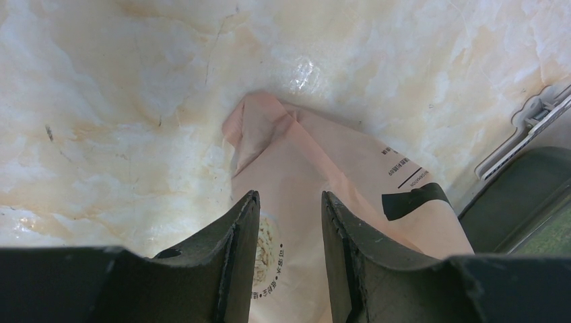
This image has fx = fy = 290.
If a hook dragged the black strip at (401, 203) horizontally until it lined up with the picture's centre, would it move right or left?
left

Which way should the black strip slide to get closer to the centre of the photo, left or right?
left

